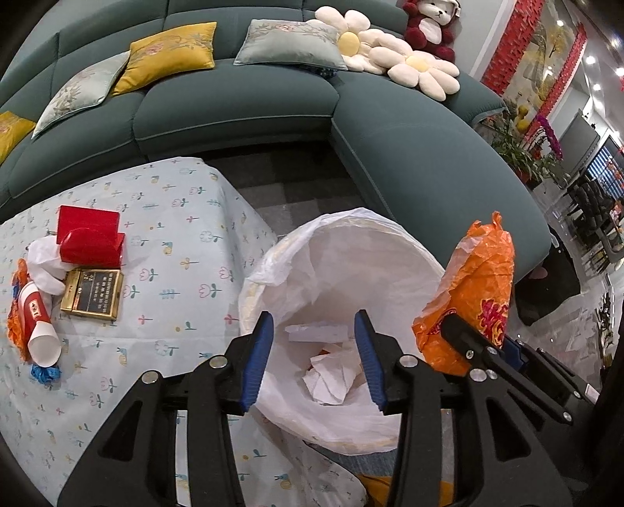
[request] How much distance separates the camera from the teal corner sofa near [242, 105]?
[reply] 61.7 cm
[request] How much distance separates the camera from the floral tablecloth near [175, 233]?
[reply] 25.3 cm
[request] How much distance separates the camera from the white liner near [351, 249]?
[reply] 30.3 cm
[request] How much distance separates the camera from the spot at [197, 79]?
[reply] 57.9 cm
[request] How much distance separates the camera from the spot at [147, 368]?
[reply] 17.0 cm
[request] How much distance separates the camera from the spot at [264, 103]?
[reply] 63.9 cm
